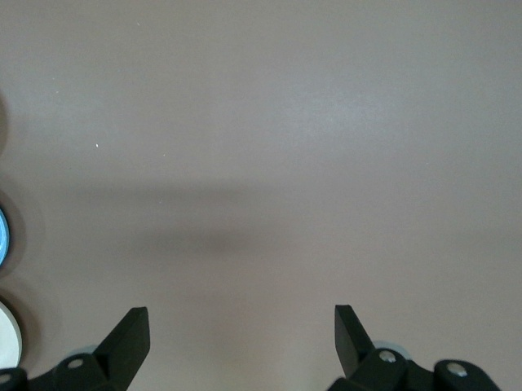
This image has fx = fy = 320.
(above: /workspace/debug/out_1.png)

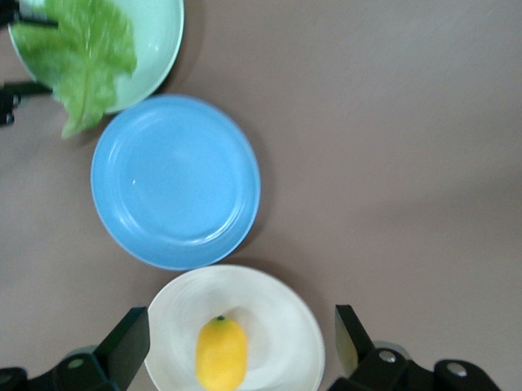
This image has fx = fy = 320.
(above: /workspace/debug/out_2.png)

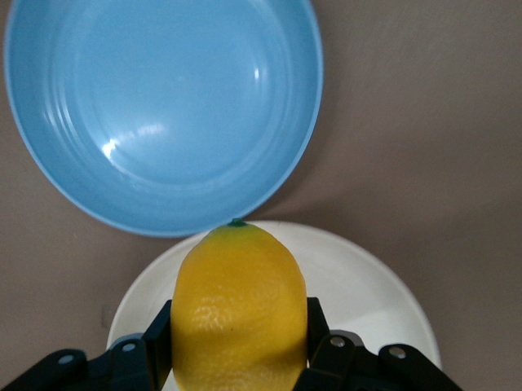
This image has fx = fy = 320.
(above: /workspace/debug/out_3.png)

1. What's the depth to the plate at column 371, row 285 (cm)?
20.5cm.
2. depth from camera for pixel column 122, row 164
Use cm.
21.8cm.
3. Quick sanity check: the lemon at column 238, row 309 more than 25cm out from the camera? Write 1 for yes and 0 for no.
0
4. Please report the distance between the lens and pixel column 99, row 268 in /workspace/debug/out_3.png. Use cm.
23.7cm.
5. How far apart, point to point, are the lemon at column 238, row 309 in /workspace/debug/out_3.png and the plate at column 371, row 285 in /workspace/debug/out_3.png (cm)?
12.2cm.
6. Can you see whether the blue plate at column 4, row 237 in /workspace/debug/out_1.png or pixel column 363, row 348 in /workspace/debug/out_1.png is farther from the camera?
The blue plate at column 4, row 237 in /workspace/debug/out_1.png.
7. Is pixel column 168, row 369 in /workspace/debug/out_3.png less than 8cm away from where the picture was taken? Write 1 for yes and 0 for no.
0
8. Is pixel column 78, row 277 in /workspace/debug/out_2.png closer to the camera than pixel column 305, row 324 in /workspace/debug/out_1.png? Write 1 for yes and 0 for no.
1
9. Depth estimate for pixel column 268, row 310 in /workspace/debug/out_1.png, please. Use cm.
58.1cm.
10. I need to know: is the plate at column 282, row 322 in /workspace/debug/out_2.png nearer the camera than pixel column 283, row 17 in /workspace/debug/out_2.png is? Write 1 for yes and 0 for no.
0
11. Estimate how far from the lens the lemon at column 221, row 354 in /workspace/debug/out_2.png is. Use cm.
34.6cm.
